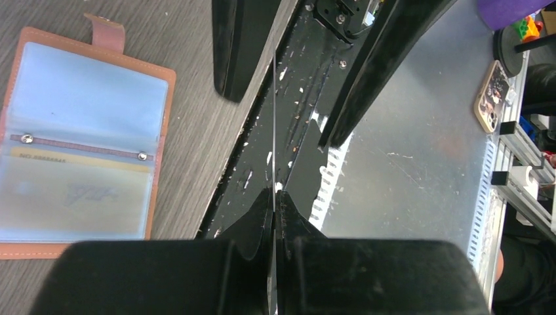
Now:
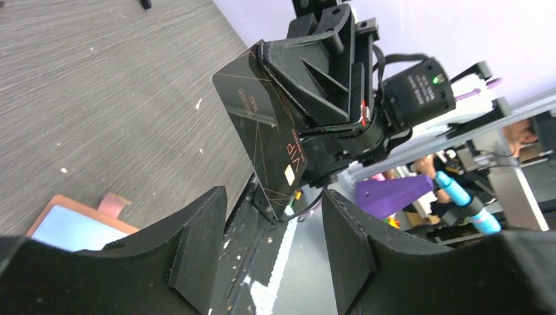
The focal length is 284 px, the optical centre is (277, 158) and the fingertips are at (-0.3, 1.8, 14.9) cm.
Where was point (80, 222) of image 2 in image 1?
[73, 63]
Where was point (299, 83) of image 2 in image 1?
out of view
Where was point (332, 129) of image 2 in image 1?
out of view
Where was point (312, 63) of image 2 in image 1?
out of view
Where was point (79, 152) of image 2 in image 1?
out of view
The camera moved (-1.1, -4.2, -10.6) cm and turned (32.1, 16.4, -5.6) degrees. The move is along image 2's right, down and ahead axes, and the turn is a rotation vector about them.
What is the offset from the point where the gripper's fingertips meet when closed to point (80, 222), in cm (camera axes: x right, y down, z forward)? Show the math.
In image 1: (73, 63)
Lens distortion: small
Corrected for the turn = (73, 63) rotated by (-32.1, -16.4, 5.6) degrees = (-63, 195)
Disparity in x = -63 − 80 = -143 px
Pixels from centre = -63 − 277 = -340 px
Depth = (focal length × move right − pixels from centre × move ahead) ÷ disparity = (284 × (-1.1) − (-340) × (-10.6)) ÷ (-143) = (-312.4 − 3604) ÷ (-143) = -3916.4 ÷ (-143) = 27.4 cm
Right of the camera ≈ -19.3 cm
Down from the camera ≈ 6.3 cm
From the fingertips = (right, down, depth) − fingertips = (-19.3, 6.3, 27.4) − (-0.3, 1.8, 14.9) = (-19.0, 4.5, 12.5) cm
Would closing now pinch that exact spot? no
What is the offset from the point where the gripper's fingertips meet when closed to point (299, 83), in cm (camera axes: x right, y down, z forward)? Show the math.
In image 1: out of view, so can't triangulate
Depth by eye ≈ 16.6 cm
Right of the camera = (x − centre x) × depth ÷ focal length = (299 − 277) × 16.6 ÷ 284 = 1.3 cm
Down from the camera = (y − centre y) × depth ÷ focal length = (83 − 158) × 16.6 ÷ 284 = -4.4 cm
From the fingertips = (right, down, depth) − fingertips = (1.3, -4.4, 16.6) − (-0.3, 1.8, 14.9) = (1.6, -6.2, 1.7) cm
Would closing now pinch that exact spot? no
